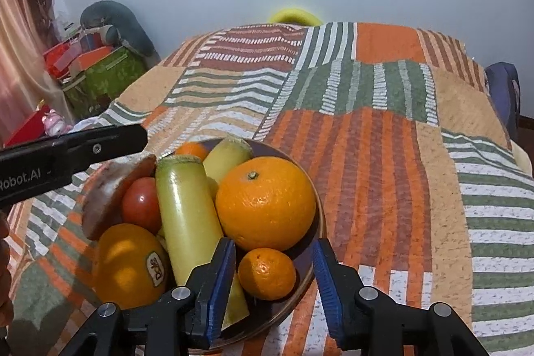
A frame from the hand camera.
To crop the orange at (267, 197) out of this picture while leaving the red tomato at (140, 204) in, which edge, left or right, should the crop come from?
right
To guard the orange at (267, 197) against a sideways collision with the red tomato at (140, 204), on which side of the orange at (267, 197) should a bumper go, right or left?
left
